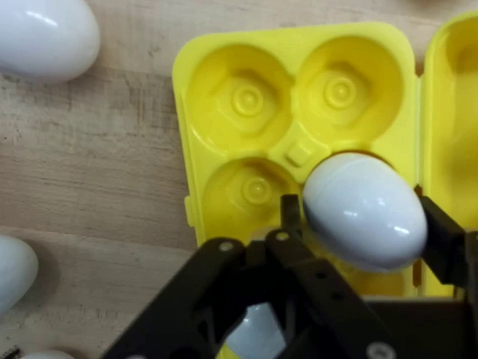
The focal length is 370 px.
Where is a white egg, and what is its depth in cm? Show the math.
Position in the image: (362, 205)
Opposite edges: (317, 166), (412, 261)
Size in the image = √((412 - 317)² + (261 - 166)²) = 134 px
Actual size ≈ 5.4 cm
Depth = focal length · actual size / size in the image = 370 · 5.4 / 134 = 14.9 cm
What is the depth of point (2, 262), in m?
0.18
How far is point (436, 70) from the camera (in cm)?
15.7
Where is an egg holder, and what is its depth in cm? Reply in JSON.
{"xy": [296, 95], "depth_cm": 16.1}
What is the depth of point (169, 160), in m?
0.19
